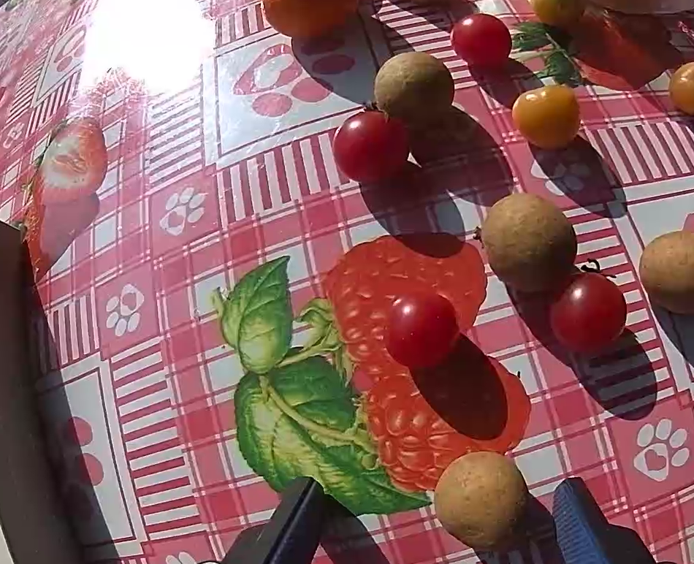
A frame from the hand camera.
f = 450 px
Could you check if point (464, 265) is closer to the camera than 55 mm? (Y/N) N
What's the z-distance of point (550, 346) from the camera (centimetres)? approximately 11.5 cm
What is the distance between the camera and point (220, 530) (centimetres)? approximately 12.0 cm
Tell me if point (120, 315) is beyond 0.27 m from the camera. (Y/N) N
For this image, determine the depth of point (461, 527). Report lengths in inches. approximately 3.7 in
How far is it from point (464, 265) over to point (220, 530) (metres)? approximately 0.110 m
